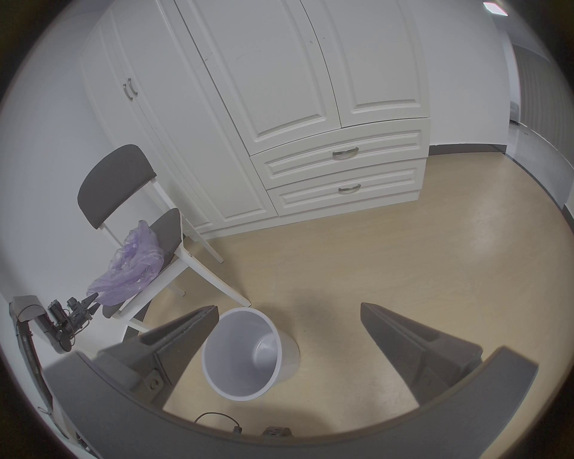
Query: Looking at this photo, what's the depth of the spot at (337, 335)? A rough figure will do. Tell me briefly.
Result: About 445 mm from the camera.
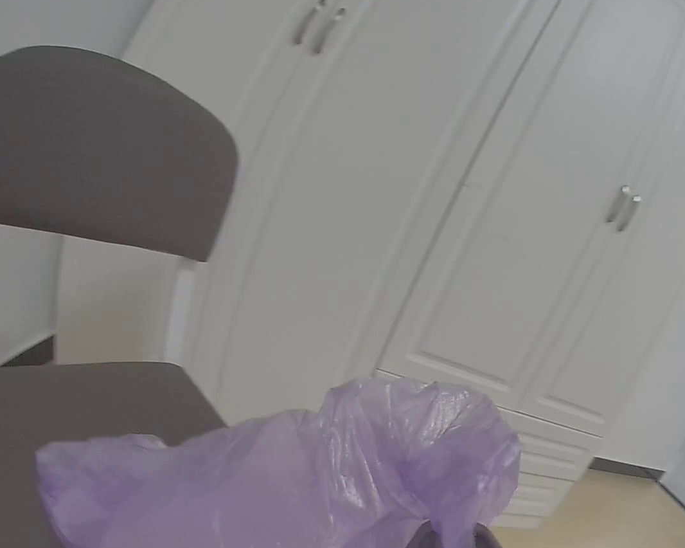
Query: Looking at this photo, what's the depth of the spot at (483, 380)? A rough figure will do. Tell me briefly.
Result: About 727 mm from the camera.
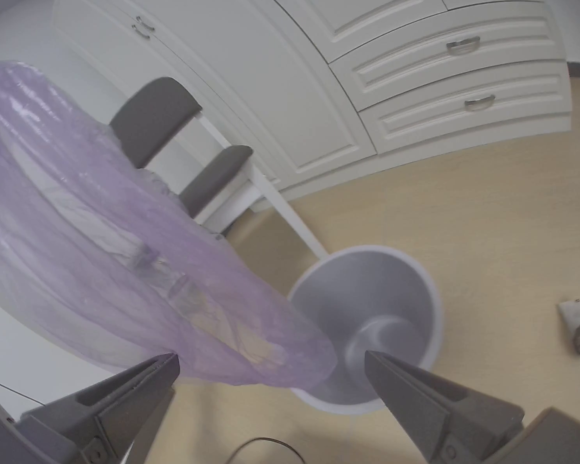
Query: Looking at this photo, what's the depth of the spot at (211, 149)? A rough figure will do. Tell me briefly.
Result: About 935 mm from the camera.
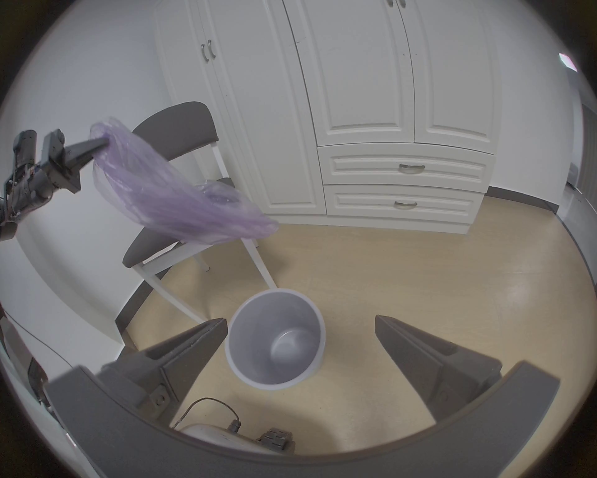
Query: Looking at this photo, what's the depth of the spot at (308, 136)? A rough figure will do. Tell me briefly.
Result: About 616 mm from the camera.
